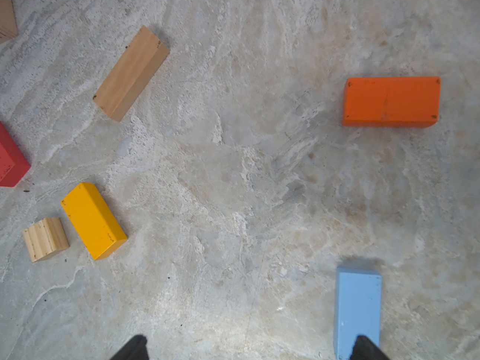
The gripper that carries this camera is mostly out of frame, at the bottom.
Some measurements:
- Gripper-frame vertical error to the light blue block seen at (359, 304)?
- down by 0.053 meters
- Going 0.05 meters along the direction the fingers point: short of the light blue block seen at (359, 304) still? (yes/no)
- yes
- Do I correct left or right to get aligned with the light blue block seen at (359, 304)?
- right
